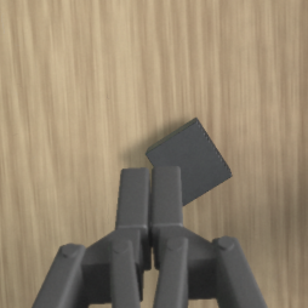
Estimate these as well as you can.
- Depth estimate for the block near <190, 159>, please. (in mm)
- 445 millimeters from the camera.
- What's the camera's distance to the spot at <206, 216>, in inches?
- About 19.2 inches from the camera.
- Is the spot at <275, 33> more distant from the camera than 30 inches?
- no
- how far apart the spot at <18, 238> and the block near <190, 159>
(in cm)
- I get 19.6 centimeters.
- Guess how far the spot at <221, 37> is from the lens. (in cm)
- Its depth is about 45.2 centimeters.
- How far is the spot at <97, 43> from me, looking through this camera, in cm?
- Around 46.3 centimeters.
